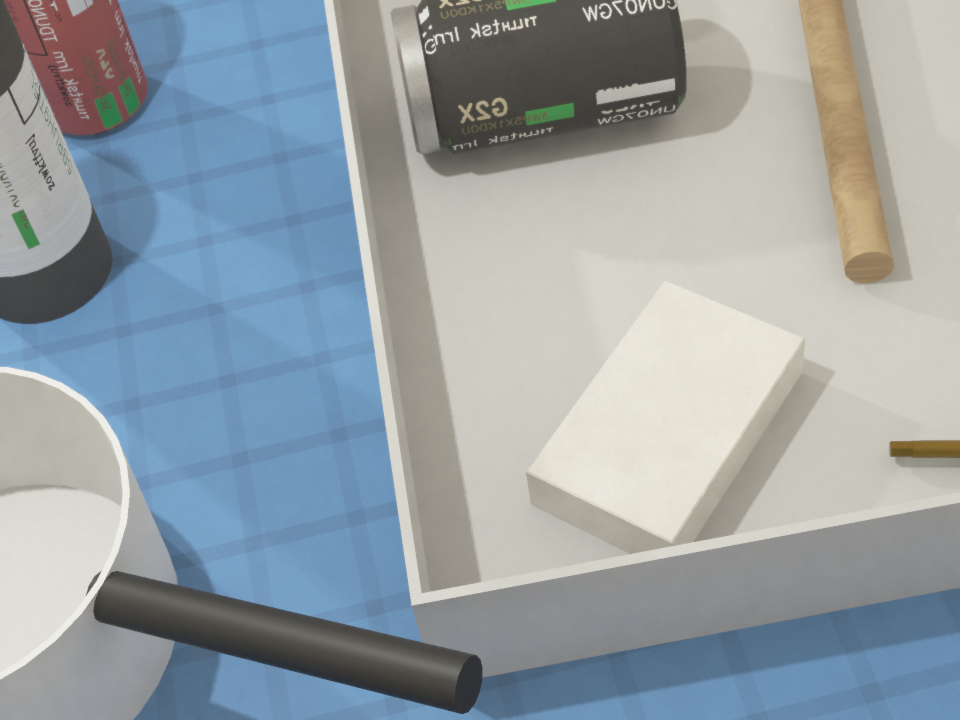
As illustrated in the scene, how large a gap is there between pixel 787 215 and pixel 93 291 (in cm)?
37.6

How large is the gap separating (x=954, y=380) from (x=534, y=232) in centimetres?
23.3

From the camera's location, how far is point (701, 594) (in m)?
0.70

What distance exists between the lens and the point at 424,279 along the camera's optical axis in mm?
865

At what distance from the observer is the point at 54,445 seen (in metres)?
0.78

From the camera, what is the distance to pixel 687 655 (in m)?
0.72

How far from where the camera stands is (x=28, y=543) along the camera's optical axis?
789mm

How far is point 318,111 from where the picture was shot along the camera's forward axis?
37.63 inches

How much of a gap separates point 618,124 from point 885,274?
0.18 metres

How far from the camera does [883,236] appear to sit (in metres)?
0.82

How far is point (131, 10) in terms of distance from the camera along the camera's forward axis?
1.03 metres

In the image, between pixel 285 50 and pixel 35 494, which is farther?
pixel 285 50

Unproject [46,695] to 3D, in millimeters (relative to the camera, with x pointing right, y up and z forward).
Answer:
(-178, -138, 668)

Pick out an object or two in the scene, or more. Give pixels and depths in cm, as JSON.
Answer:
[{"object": "box", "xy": [666, 422], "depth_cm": 75.9}]

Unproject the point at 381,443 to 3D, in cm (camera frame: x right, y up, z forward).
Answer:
(-4.9, -4.1, 80.8)

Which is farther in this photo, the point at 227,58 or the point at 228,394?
the point at 227,58

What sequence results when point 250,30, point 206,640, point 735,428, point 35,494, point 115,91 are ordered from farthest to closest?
point 250,30 → point 115,91 → point 35,494 → point 735,428 → point 206,640

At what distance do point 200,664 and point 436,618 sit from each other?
13.2cm
